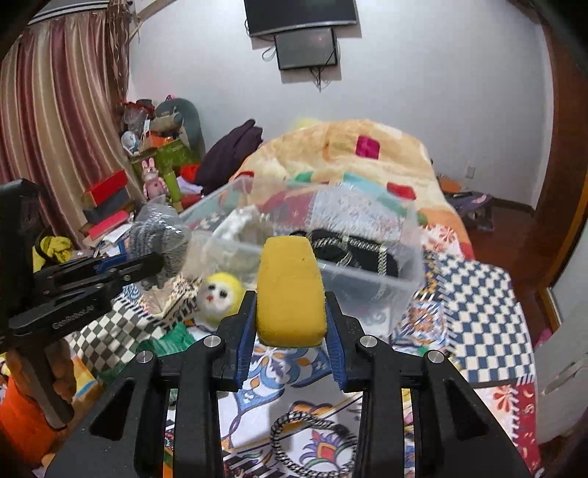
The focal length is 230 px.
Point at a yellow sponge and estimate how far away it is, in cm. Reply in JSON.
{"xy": [290, 292], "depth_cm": 11.0}
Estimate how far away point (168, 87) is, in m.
1.426
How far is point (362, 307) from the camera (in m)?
0.174
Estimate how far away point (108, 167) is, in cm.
131.4
